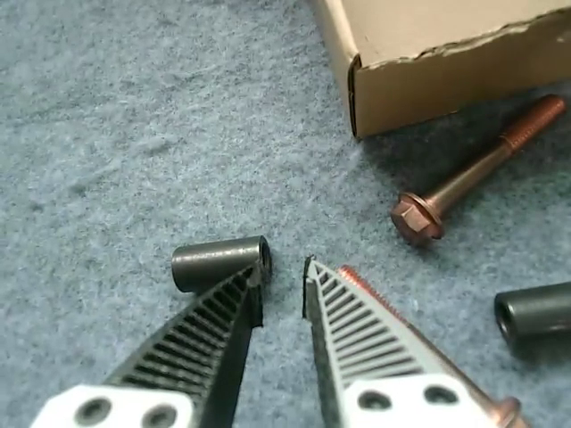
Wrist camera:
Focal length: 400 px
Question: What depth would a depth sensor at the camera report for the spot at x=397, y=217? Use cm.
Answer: 14.0 cm.

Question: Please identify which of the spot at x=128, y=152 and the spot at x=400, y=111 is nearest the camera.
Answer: The spot at x=400, y=111.

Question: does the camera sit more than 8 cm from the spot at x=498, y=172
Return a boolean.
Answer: True

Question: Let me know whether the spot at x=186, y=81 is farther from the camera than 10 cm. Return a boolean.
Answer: True

